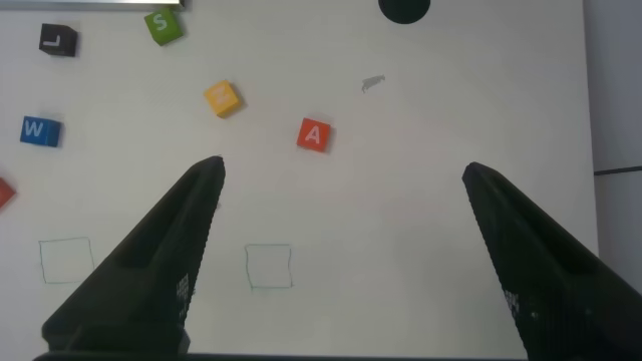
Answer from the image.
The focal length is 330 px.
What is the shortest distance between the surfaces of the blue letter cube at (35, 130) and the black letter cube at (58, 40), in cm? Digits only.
7.4
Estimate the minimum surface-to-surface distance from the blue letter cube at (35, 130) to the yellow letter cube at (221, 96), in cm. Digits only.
17.1
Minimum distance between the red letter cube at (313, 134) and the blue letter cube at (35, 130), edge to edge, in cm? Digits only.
26.9
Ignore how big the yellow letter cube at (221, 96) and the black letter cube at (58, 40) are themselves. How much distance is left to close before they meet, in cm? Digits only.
16.4
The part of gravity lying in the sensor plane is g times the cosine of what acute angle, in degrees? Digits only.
87
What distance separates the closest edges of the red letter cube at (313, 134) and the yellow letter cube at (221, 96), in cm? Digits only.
7.1
